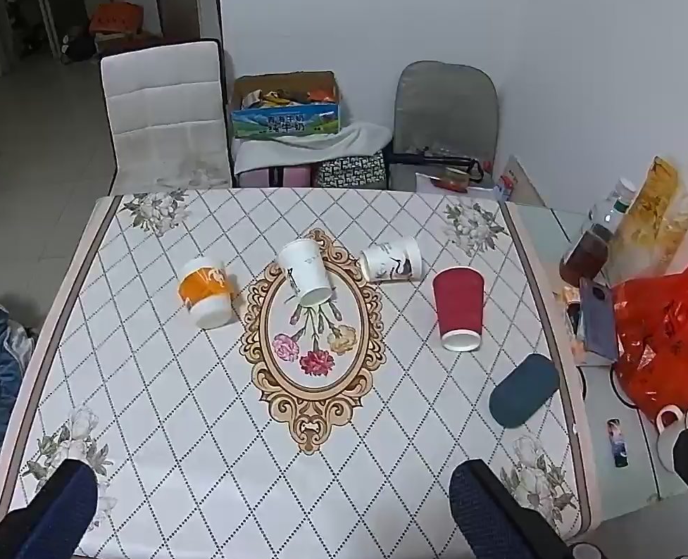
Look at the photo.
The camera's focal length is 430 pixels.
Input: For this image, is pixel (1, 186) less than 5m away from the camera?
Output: Yes.
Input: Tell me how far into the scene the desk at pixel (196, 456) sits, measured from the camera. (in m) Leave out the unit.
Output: 0.501
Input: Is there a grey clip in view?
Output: No.
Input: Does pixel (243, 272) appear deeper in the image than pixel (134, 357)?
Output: Yes.
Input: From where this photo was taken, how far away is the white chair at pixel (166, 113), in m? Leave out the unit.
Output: 1.299
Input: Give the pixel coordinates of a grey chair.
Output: (444, 121)
